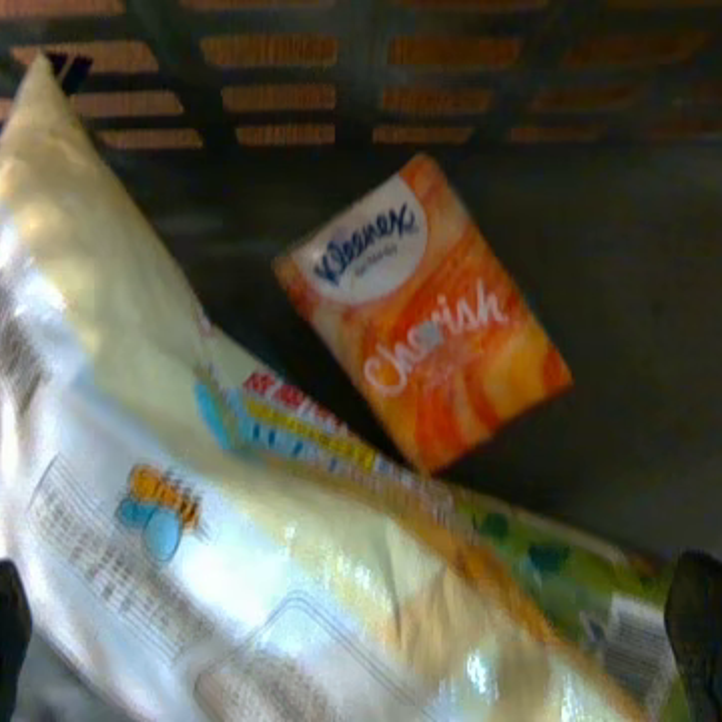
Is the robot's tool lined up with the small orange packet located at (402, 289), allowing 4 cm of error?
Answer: Yes.
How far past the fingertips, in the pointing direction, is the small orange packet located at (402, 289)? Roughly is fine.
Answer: Around 10 cm to go.
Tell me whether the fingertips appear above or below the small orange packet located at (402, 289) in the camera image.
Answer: The fingertips appear below the small orange packet located at (402, 289) in the camera image.
